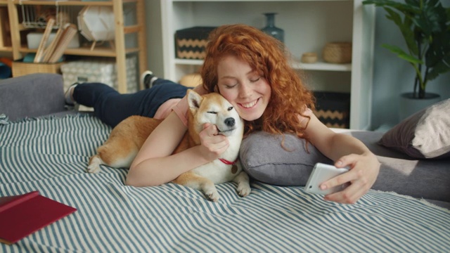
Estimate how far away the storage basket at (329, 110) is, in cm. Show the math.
Edge pixels: (331, 91), (331, 127)
Real span: about 20.9 cm
Span in pixels = 127 - 91 = 36 px
Focal length: about 480 px
Depth = focal length * real span / span in pixels = 480 * 20.9 / 36 = 278.7 cm
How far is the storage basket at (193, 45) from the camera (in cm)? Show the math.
Edge pixels: (175, 56), (216, 27)
Real span: about 32.9 cm
Span in pixels = sqrt((216 - 175)^2 + (56 - 27)^2) = 50 px
Depth = focal length * real span / span in pixels = 480 * 32.9 / 50 = 315.8 cm
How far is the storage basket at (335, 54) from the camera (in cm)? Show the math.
Edge pixels: (322, 52), (351, 52)
Real span: about 17.4 cm
Span in pixels = 351 - 322 = 29 px
Depth = focal length * real span / span in pixels = 480 * 17.4 / 29 = 288.0 cm
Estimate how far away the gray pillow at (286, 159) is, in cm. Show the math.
Edge pixels: (239, 156), (333, 163)
Real span: about 23.9 cm
Span in pixels = sqrt((333 - 239)^2 + (163 - 156)^2) = 94 px
Depth = focal length * real span / span in pixels = 480 * 23.9 / 94 = 122.0 cm
